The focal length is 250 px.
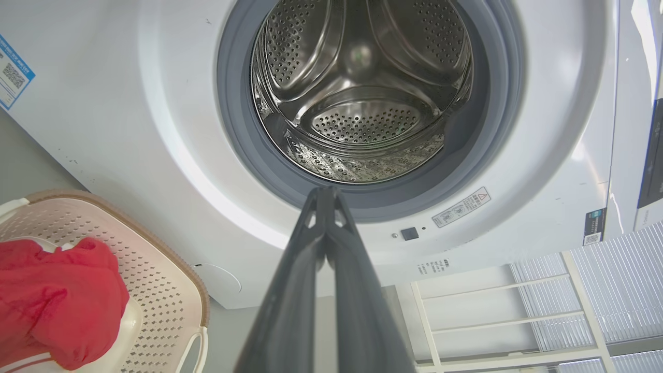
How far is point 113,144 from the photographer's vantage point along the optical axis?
1.149 feet

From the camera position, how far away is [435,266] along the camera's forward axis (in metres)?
0.407

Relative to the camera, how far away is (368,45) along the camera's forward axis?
1.956ft

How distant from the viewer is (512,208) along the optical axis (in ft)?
1.097

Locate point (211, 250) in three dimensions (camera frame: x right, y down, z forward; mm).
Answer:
(-213, 128, 458)

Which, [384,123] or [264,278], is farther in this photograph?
[384,123]

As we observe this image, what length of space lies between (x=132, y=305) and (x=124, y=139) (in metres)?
0.294

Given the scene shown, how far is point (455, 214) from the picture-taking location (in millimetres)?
369

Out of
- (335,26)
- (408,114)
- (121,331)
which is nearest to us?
(121,331)

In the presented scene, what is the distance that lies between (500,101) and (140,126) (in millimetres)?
434

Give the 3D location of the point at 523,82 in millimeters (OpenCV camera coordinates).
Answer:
(203, -102, 262)

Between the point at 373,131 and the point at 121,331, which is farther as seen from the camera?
the point at 373,131

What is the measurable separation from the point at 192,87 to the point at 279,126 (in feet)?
1.199

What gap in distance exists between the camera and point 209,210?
399 millimetres

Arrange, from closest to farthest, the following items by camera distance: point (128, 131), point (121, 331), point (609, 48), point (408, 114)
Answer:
point (609, 48), point (128, 131), point (121, 331), point (408, 114)

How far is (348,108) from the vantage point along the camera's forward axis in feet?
2.281

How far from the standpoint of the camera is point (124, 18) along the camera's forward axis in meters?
0.255

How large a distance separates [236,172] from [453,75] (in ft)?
1.750

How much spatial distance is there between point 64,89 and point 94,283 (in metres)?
0.252

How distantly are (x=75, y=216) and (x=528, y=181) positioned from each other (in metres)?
0.594

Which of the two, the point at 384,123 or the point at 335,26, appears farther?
the point at 384,123

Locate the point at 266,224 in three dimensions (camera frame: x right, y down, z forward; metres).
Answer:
(-0.106, 0.075, 0.426)

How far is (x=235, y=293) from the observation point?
536mm
